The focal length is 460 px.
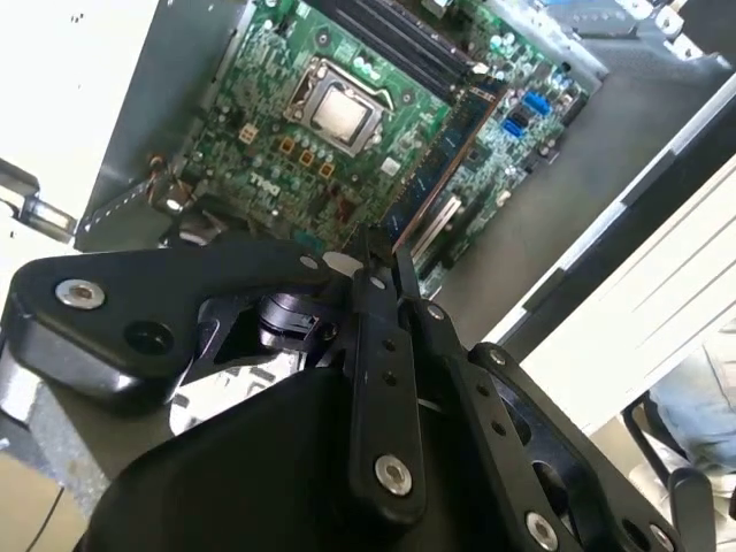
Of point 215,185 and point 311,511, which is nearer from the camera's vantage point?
point 311,511

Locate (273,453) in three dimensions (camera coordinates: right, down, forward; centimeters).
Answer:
(-1.4, 2.6, 6.6)

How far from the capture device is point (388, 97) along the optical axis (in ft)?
1.15

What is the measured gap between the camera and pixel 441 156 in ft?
0.50

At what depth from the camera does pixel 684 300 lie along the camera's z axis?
1.519 feet

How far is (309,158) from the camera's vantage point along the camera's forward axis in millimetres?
371

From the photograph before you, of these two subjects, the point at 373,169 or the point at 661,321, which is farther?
the point at 661,321

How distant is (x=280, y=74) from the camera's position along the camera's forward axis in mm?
345

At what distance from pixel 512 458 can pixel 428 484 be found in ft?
0.05

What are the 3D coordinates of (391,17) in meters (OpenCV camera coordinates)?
(0.018, -0.181, 0.319)

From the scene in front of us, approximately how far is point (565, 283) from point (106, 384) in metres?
0.24

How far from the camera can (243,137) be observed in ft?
1.18

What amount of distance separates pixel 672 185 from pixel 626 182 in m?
0.04

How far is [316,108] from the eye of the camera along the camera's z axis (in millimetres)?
353

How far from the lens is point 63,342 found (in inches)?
2.42

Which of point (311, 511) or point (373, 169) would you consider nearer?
point (311, 511)

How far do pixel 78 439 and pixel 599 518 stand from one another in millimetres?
85

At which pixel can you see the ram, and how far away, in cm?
(443, 173), 15.0 cm
